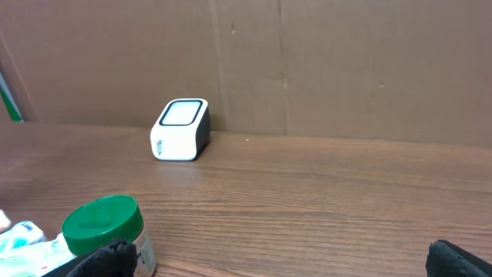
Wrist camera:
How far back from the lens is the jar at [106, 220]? 0.278 m.
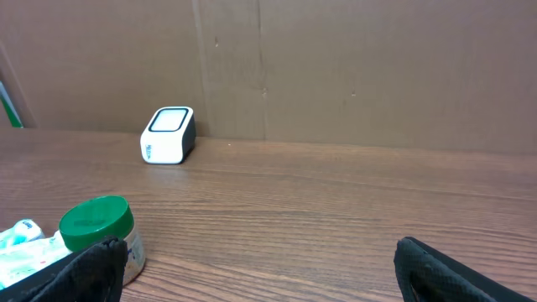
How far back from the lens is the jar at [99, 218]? 0.278 m.
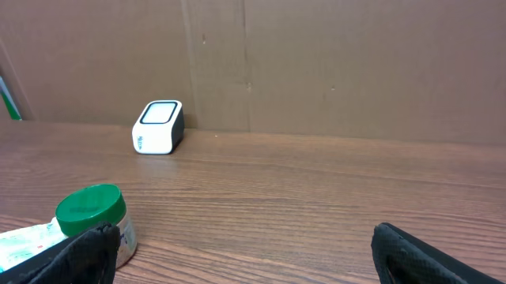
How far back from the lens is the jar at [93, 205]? 0.278 m.
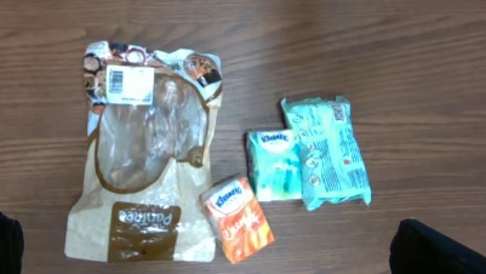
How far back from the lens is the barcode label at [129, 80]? 0.410 m.
